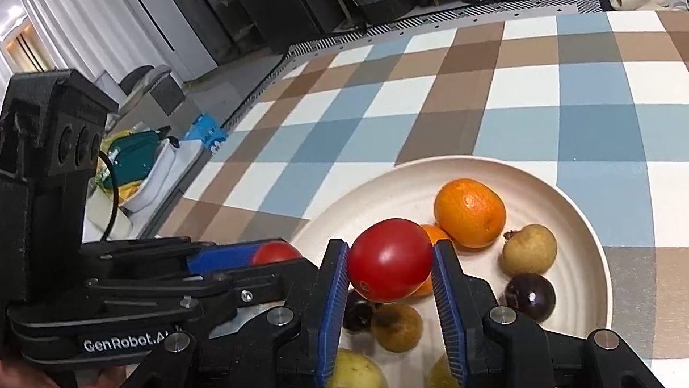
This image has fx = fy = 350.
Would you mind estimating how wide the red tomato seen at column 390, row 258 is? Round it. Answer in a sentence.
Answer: The physical width of the red tomato seen at column 390, row 258 comes out to 3 cm.
